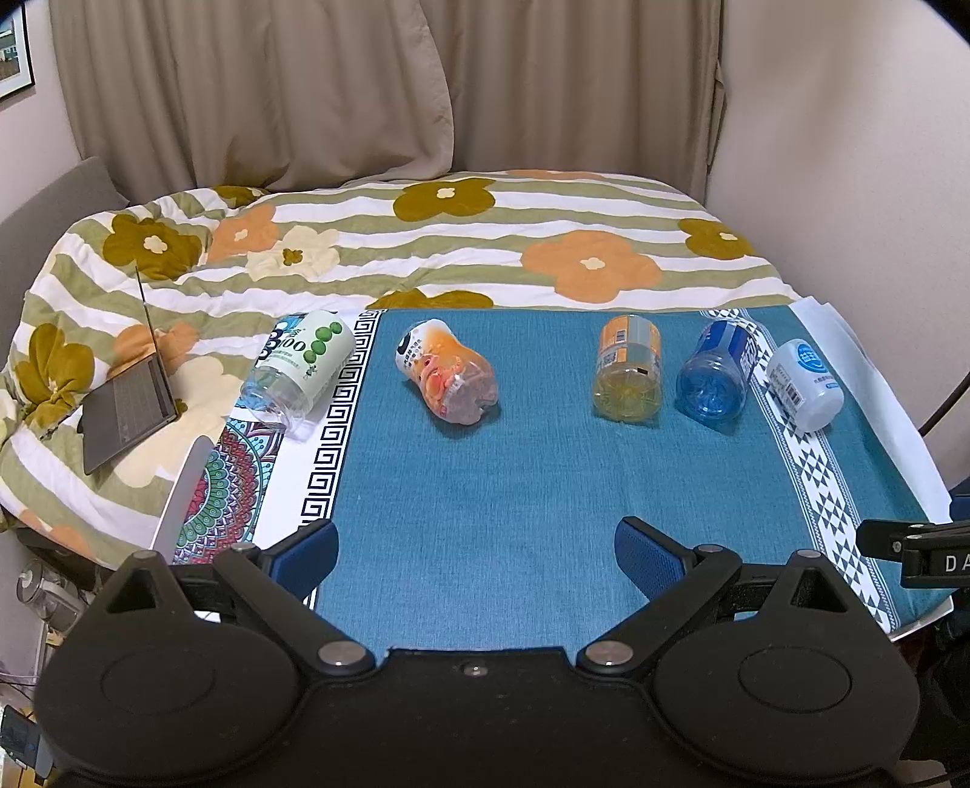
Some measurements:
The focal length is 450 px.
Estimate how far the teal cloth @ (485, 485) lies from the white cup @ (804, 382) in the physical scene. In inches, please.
12.1in
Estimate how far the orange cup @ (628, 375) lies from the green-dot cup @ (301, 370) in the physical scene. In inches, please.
10.5in
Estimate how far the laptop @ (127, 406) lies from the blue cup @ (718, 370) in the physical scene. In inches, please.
36.1in
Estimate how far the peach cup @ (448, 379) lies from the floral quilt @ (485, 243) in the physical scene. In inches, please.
27.3in
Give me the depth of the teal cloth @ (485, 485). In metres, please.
0.345m
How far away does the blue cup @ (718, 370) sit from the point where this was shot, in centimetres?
33.5cm
